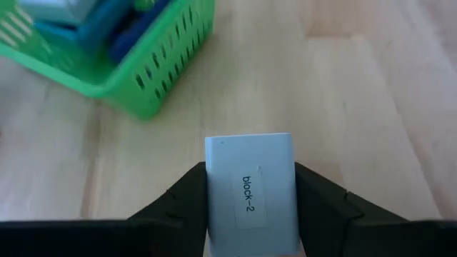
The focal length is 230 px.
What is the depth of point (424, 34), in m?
0.16
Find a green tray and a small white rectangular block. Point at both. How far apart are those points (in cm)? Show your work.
Green tray: at (133, 84), depth: about 10.3 cm
Small white rectangular block: at (250, 159), depth: about 8.8 cm
Difference in the image plane: about 6.0 cm
Depth difference = 10.3 - 8.8 = 1.5 cm
Total distance = sqrt(difference in the image plane^2 + depth difference^2) = sqrt(6.0^2 + 1.5^2) = 6.2 cm
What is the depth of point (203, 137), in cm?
13.9
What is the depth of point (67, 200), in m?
0.13
